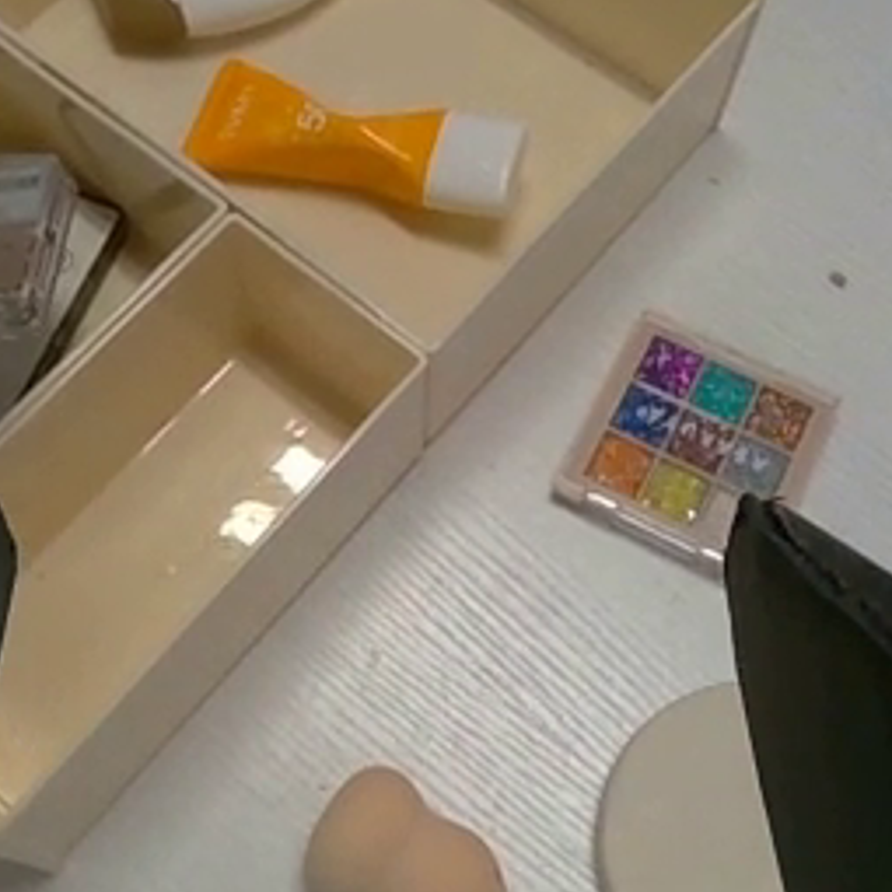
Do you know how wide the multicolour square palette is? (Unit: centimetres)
Around 6.5 centimetres
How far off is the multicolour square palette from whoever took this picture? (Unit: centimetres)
Around 43.8 centimetres
